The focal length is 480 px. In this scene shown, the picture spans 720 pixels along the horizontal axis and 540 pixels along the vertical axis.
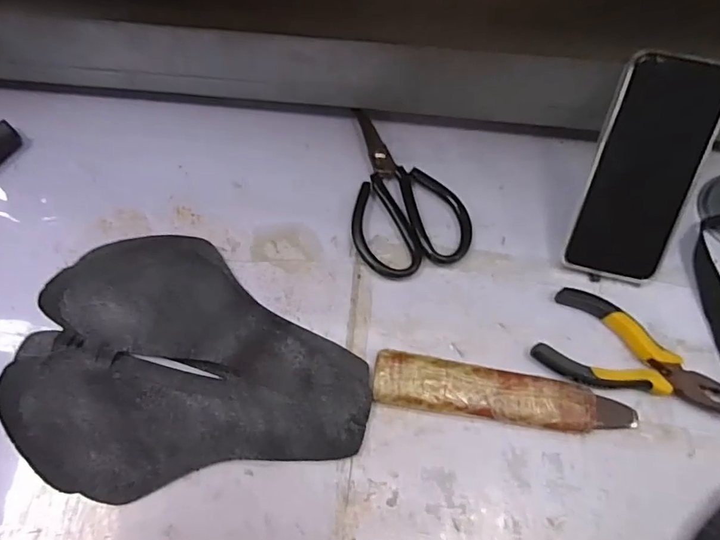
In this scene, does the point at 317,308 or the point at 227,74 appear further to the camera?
the point at 227,74

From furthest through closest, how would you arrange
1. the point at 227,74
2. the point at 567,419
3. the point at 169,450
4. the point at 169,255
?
1. the point at 227,74
2. the point at 169,255
3. the point at 567,419
4. the point at 169,450

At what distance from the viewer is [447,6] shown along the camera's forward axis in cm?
42.5

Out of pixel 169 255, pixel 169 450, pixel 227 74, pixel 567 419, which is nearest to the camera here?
pixel 169 450

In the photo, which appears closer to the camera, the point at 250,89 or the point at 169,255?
the point at 169,255

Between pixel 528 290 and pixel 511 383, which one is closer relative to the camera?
pixel 511 383

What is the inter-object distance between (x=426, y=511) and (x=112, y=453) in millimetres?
229

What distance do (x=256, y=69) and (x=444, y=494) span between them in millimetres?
381

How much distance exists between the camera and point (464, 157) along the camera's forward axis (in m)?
0.464

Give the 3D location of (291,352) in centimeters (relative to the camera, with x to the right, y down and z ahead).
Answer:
(-5.3, 6.4, 35.7)

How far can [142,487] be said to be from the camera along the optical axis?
1.026 feet

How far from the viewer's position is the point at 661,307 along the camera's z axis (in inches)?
16.35

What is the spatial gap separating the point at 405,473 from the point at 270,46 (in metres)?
0.366

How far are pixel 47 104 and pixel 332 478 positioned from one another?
1.408ft

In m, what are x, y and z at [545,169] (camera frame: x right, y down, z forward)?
(0.165, -0.088, 0.463)

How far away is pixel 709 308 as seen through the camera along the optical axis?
1.369 ft

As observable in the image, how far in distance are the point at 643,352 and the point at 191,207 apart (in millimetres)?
388

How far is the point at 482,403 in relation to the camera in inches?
13.80

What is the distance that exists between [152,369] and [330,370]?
0.454 feet

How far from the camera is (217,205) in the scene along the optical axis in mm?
426

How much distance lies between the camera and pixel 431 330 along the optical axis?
39.0 cm

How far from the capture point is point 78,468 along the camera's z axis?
312 millimetres

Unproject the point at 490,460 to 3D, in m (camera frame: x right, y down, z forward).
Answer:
(0.095, 0.140, 0.349)
